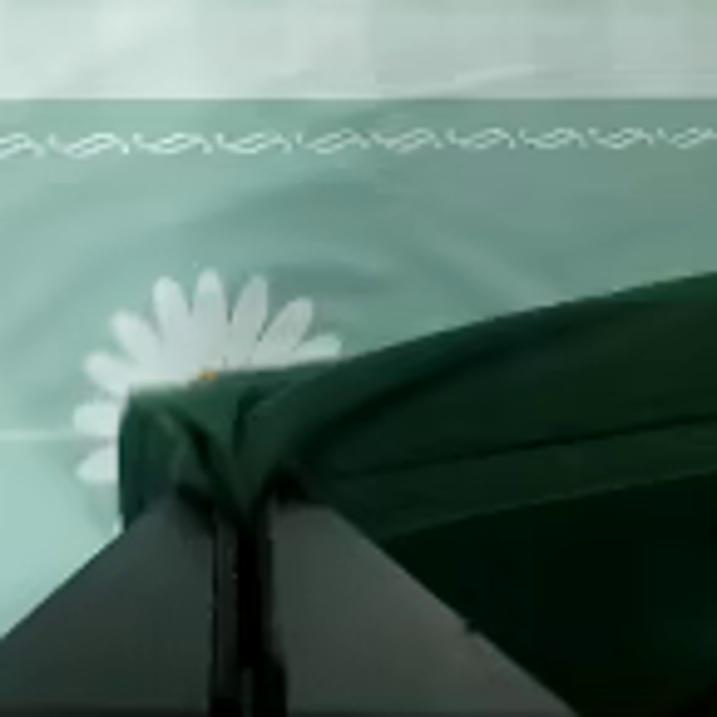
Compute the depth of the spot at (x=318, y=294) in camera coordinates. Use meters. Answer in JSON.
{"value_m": 0.500}

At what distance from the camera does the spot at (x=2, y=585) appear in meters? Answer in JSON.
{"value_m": 0.453}

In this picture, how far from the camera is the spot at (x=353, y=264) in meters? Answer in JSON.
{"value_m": 0.506}

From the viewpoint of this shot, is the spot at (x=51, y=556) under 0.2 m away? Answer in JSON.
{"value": false}

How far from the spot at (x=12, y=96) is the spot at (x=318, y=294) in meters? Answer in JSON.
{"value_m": 0.149}

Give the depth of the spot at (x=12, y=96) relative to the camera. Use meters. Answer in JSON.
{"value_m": 0.463}

